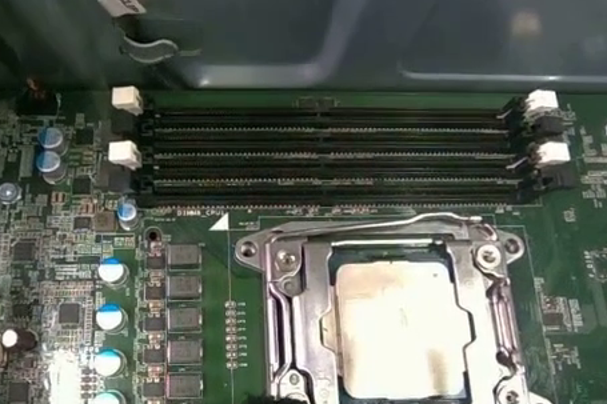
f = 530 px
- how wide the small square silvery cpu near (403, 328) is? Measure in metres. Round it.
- about 0.05 m
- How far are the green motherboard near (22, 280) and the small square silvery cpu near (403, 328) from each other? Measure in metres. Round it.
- about 0.13 m
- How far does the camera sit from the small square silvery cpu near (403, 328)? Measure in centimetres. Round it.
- about 17 cm
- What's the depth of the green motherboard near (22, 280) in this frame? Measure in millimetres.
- about 176 mm
